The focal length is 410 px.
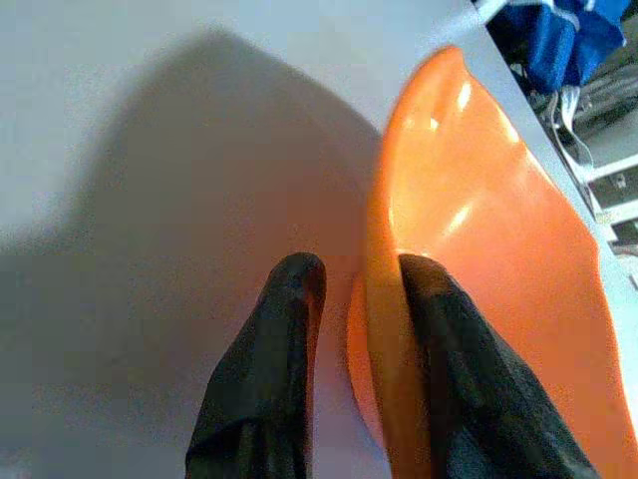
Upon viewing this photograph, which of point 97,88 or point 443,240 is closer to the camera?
point 97,88

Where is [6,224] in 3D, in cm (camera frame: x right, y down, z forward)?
(-6.5, -0.3, 8.4)

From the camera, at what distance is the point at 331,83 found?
18.7cm

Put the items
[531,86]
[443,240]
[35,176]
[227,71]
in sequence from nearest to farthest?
[35,176], [227,71], [443,240], [531,86]

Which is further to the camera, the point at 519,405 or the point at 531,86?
the point at 531,86

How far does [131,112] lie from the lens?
0.111m

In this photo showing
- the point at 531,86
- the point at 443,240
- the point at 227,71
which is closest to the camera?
the point at 227,71

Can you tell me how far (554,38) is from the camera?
0.510m

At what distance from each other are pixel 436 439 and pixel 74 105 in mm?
110

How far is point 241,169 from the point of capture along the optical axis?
136mm

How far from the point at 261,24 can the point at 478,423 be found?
160mm

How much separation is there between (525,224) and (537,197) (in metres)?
0.015

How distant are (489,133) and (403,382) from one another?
5.59 inches

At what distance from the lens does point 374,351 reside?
74mm

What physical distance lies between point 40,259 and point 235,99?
0.083 meters

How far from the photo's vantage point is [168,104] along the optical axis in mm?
121

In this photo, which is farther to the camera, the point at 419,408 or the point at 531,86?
the point at 531,86

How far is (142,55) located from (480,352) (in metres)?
0.119

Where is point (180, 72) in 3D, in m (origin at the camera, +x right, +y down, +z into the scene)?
(-0.044, -0.052, 0.127)

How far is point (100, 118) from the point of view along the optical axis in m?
0.104

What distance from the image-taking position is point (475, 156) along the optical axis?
0.592ft

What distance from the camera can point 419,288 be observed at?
0.254 feet

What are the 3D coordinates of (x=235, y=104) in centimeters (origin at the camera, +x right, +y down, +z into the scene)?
(-3.0, -4.7, 14.2)
